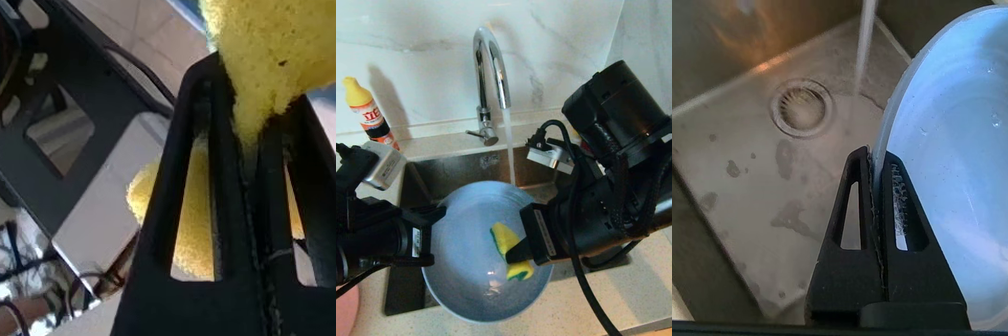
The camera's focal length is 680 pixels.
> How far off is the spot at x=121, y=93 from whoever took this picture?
About 48.7 cm.
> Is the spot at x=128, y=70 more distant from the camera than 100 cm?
No.
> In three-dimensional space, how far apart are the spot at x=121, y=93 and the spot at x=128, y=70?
About 2.5 cm.
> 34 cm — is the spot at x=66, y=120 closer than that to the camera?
No.
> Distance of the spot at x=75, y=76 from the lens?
About 51.1 cm.
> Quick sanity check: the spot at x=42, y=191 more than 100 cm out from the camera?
No.
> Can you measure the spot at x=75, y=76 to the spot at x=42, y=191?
About 9.8 cm.
